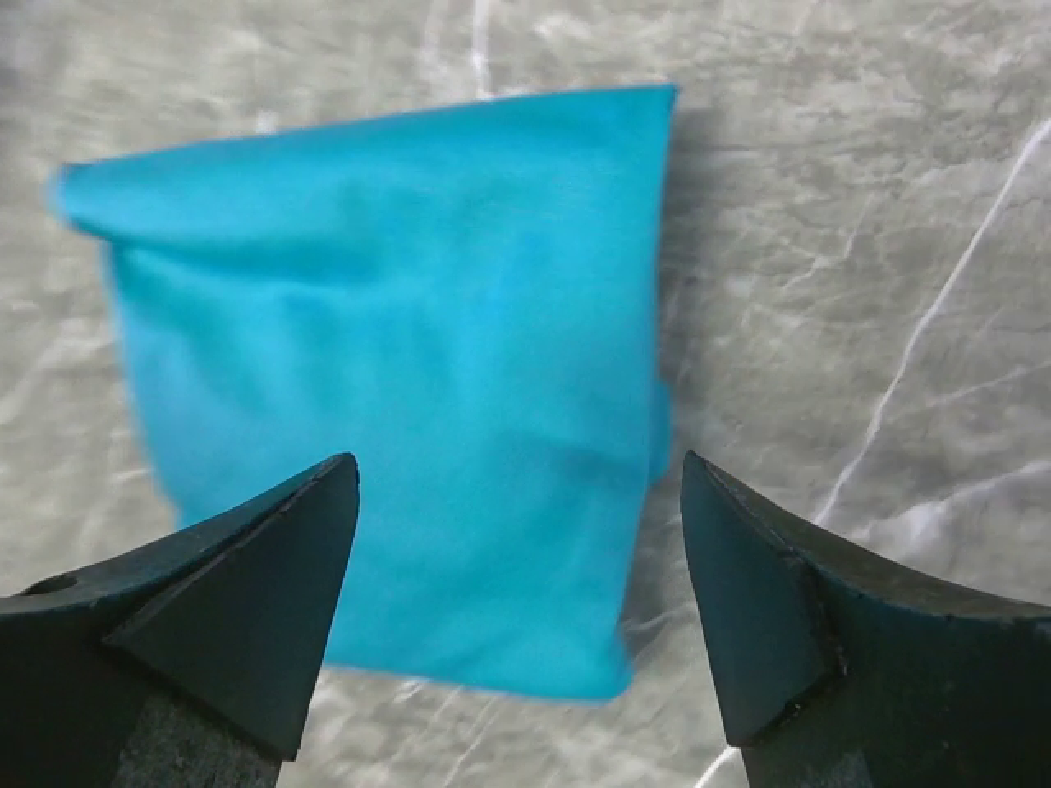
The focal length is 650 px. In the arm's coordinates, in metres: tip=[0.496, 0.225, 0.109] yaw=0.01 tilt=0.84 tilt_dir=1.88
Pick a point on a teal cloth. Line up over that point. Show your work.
Teal cloth: at (417, 291)
Going straight down, the gripper lands at: (580, 436)
Error right in the picture ~ -0.057 m
Error up in the picture ~ 0.047 m
Picture right, in the arm's axes = (cos(yaw), sin(yaw)) = (cos(0.01), sin(0.01)) = (1.000, 0.010)
Picture up, in the arm's axes = (-sin(yaw), cos(yaw)) = (-0.010, 1.000)
Move = error right * picture right + error up * picture up = -0.057 * (1.000, 0.010) + 0.047 * (-0.010, 1.000) = (-0.057, 0.046) m
Goal = tip + move = (0.496, 0.225) + (-0.057, 0.046) = (0.439, 0.271) m
Length of the move = sqrt((-0.057)**2 + 0.046**2) = 0.073 m
Lined up to begin with (within 0.02 m)? 0.073 >= 0.02, so no
